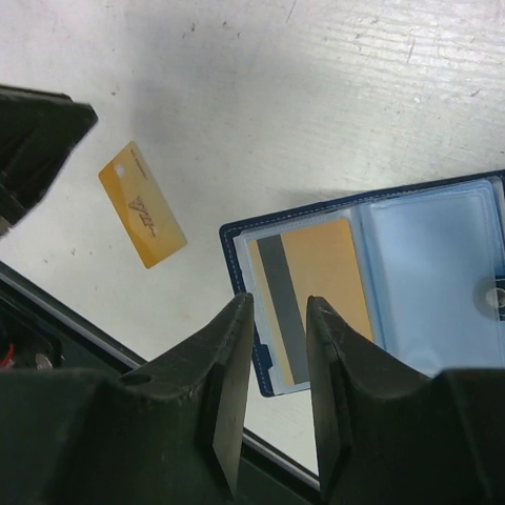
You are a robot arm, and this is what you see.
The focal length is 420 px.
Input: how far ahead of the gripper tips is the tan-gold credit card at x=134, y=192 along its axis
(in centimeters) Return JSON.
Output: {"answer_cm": 15.3}
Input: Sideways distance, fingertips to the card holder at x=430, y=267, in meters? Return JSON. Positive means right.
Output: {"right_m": 0.073}
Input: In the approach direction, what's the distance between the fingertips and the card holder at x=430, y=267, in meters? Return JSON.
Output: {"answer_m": 0.041}
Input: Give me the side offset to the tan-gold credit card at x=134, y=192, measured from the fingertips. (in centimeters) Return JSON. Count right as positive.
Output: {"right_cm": -11.2}
